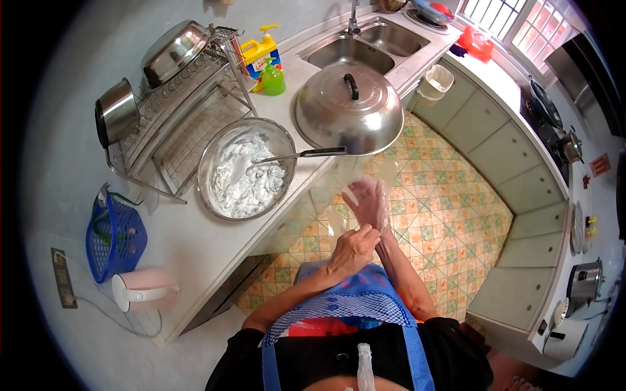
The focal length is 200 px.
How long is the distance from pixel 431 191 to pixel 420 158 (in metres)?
0.29

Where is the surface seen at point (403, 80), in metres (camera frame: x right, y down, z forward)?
(0.326, -0.490, 0.718)

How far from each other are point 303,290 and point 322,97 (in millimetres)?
534

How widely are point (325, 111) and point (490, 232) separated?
1.74 metres

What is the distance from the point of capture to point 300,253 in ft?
4.34

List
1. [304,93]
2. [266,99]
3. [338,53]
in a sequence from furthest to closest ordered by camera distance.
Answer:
[338,53]
[266,99]
[304,93]

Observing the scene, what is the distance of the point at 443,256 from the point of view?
132.9cm

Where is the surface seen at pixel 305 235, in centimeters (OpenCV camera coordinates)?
(-14.4, 27.5, 131.4)

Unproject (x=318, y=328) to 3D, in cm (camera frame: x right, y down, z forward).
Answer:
(-1.4, 19.6, 24.3)

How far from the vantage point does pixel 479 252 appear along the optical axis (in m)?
1.30

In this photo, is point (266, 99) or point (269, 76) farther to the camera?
point (266, 99)

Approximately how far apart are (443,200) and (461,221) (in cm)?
24.7

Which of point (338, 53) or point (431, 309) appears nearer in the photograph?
point (431, 309)

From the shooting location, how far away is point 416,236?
53.11 inches

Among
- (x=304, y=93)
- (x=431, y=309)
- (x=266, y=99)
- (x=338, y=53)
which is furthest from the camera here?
(x=338, y=53)

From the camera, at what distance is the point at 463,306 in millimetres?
1190

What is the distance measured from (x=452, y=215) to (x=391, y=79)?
118.1 cm

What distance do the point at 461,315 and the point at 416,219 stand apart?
3.196 ft

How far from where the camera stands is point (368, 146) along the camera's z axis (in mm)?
718

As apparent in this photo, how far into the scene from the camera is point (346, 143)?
0.68 meters

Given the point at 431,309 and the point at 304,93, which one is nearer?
the point at 431,309

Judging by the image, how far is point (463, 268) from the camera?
1275 millimetres

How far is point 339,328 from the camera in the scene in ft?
0.81
